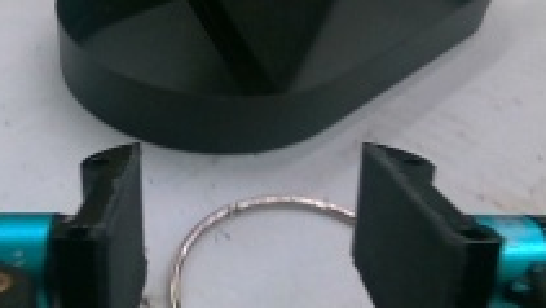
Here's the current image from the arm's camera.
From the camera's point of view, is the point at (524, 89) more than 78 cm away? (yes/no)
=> No.
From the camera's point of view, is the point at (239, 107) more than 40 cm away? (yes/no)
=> No.
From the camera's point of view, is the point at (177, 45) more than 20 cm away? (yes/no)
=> Yes.
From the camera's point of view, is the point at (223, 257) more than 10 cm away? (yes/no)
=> Yes.
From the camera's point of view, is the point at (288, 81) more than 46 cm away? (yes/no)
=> No.
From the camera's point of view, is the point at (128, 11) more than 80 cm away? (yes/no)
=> No.
